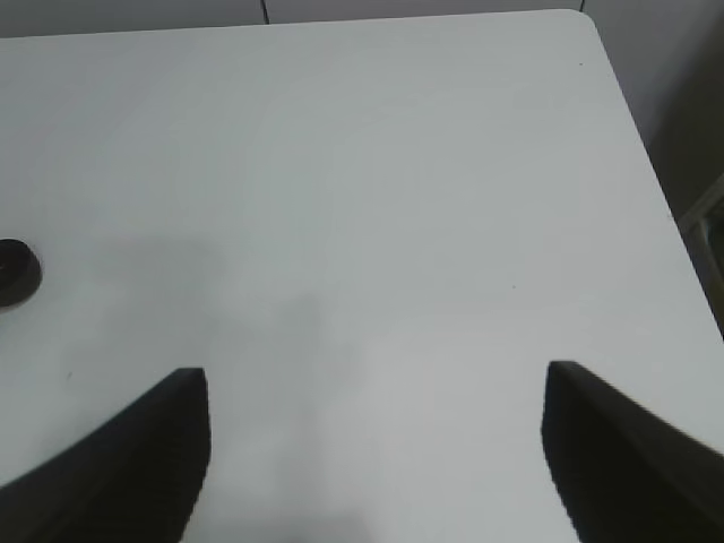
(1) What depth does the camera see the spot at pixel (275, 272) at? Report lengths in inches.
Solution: Around 16.1 inches.
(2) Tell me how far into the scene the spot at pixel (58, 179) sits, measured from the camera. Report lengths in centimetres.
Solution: Around 46.2 centimetres.
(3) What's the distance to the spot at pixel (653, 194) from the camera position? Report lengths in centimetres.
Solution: Around 43.1 centimetres.
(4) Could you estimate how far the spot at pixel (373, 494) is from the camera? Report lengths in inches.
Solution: Around 12.8 inches.
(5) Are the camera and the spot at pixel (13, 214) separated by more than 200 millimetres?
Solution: Yes.
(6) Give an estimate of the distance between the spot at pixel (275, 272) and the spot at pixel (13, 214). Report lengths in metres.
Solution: Around 0.215 metres.
